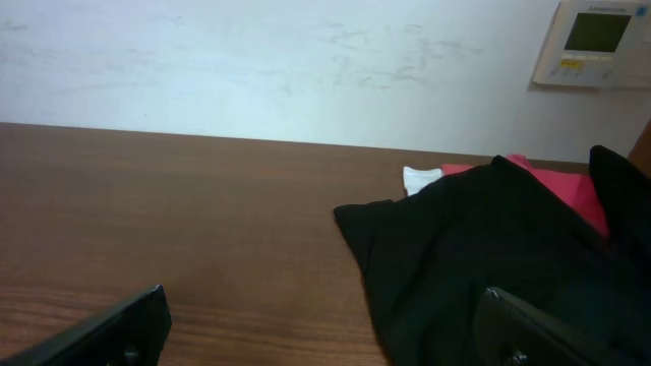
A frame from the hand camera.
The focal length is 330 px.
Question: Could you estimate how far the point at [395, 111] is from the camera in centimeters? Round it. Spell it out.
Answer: sixty-one centimetres

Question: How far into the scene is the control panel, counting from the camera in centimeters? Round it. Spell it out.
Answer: fifty-three centimetres

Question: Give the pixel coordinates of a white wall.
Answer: [254, 61]

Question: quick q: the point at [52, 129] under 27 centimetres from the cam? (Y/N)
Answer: N

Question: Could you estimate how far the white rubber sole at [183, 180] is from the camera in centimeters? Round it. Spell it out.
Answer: can't see any white rubber sole

